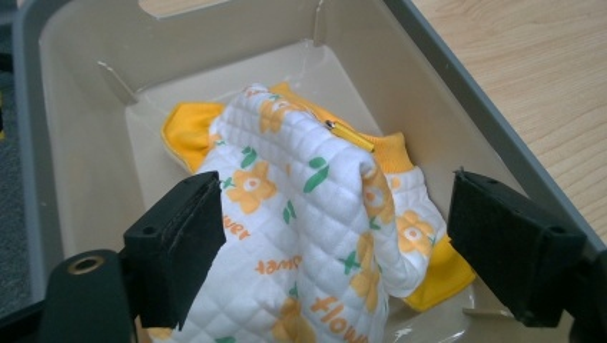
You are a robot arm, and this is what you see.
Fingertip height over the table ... 98 millimeters.
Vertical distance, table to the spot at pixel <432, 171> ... 33 millimeters.
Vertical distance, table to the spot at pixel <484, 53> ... 0 millimeters.
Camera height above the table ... 204 millimeters.
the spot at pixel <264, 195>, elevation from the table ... 52 millimeters.
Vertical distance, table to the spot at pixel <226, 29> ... 35 millimeters.
